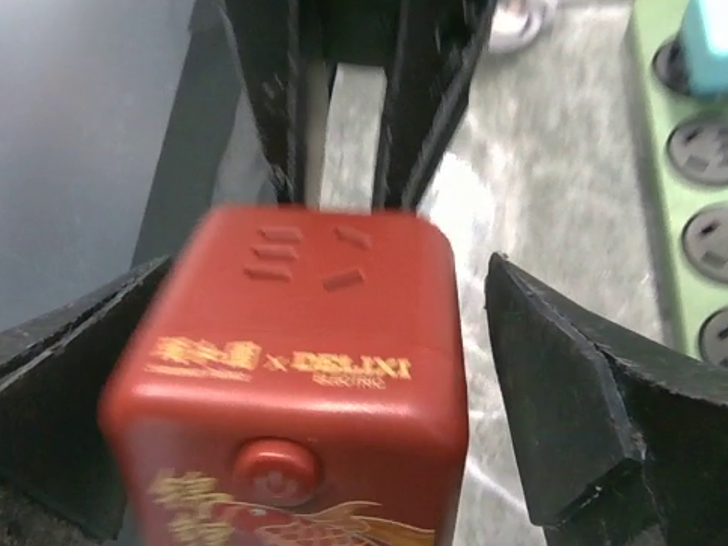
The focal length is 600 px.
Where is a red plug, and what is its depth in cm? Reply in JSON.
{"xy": [285, 406], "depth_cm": 8.6}
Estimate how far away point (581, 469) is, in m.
0.087
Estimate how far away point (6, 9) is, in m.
0.543
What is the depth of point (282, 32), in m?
0.125
